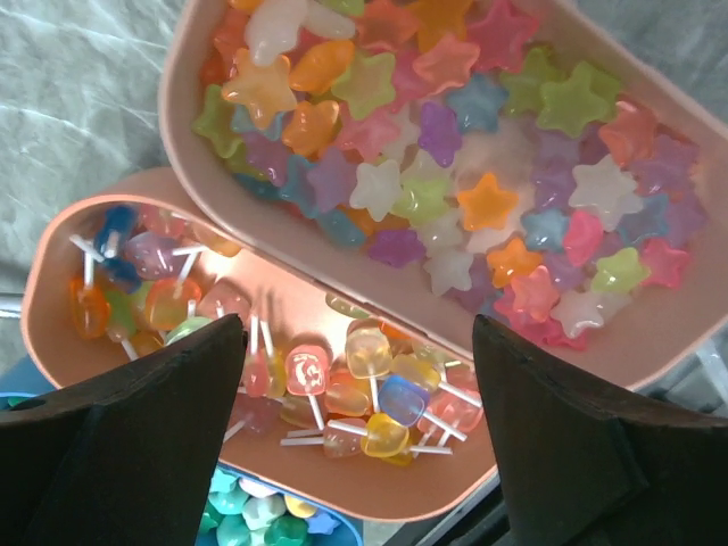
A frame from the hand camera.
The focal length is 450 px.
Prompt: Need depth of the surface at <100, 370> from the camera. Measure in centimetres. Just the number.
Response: 18.3

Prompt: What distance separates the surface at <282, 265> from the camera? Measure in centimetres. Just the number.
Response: 14.2

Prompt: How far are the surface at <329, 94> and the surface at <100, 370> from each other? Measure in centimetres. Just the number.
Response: 14.5

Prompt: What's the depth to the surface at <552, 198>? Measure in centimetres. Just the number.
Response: 16.5

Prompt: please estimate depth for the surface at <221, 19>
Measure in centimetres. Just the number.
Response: 12.5

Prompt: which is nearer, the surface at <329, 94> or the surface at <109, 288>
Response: surface at <329, 94>

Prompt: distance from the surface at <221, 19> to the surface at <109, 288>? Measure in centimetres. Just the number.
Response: 11.2

